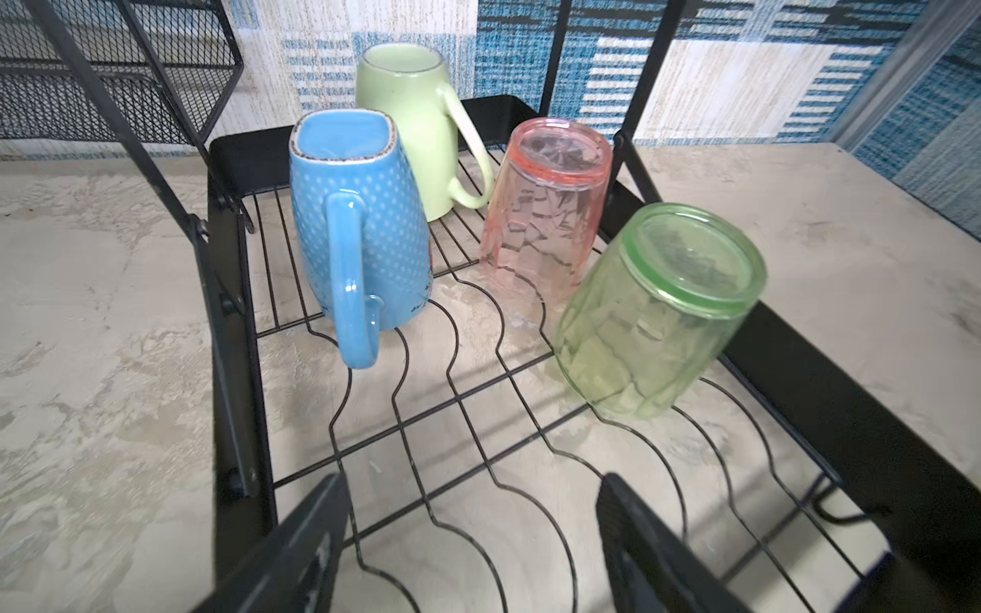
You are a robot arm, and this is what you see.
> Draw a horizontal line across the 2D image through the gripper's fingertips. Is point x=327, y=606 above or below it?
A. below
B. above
A
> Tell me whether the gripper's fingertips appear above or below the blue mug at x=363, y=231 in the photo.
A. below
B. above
A
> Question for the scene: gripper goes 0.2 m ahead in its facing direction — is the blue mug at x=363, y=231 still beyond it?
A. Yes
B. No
B
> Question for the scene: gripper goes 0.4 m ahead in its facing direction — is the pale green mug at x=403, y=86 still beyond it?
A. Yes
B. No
B
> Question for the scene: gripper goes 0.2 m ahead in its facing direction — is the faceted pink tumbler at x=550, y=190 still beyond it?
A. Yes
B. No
B
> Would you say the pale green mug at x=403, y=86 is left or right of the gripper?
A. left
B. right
A
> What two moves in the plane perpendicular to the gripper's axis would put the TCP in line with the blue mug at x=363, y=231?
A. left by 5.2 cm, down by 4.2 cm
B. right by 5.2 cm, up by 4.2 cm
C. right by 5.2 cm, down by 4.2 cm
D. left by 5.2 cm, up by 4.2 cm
D
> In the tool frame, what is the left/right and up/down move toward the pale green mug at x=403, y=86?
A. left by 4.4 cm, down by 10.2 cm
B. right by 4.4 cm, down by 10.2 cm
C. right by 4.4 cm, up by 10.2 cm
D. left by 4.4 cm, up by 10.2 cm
D
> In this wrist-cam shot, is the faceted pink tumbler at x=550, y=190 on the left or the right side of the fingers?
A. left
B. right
B
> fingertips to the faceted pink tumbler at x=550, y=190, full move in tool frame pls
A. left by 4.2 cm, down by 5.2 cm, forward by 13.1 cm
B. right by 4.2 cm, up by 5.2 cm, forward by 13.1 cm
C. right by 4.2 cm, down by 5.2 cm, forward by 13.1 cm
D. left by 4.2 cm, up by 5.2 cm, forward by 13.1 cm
B
